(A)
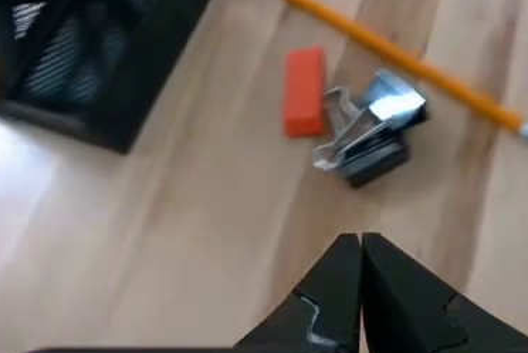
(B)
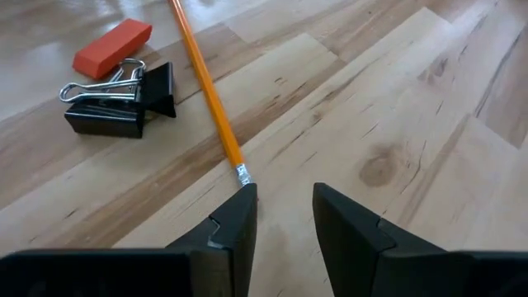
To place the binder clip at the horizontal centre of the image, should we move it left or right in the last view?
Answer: Right.
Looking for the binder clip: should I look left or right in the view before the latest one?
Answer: Right.
